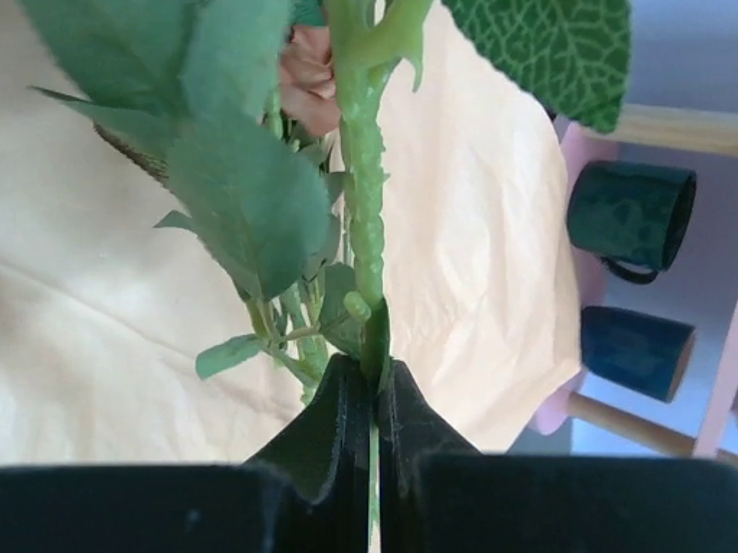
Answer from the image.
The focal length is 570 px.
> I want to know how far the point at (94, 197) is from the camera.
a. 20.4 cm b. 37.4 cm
a.
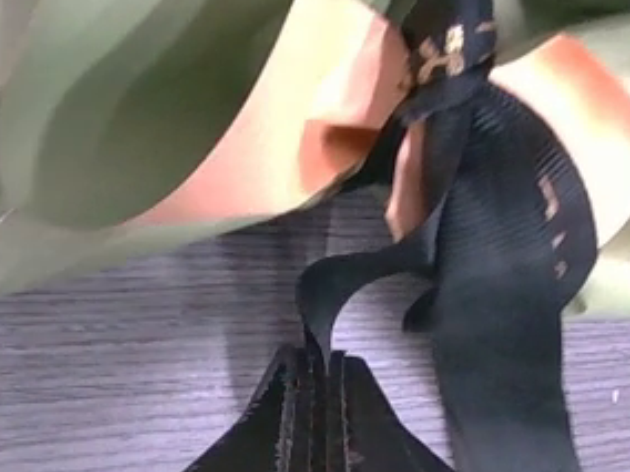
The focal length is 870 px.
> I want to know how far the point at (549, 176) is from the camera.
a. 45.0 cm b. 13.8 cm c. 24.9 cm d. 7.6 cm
b.
